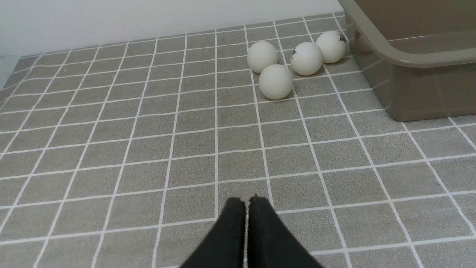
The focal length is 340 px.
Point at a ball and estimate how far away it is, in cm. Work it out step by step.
Position in the image: (275, 83)
Edges: (275, 64), (275, 99)
Size in the image = 99 − 64 = 35 px
Actual size ≈ 3.9 cm
Distance = focal length × actual size ÷ size in the image = 340 × 3.9 ÷ 35 = 37.9 cm
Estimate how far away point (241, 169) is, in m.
0.32
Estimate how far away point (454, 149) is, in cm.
30.9
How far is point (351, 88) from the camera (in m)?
0.40
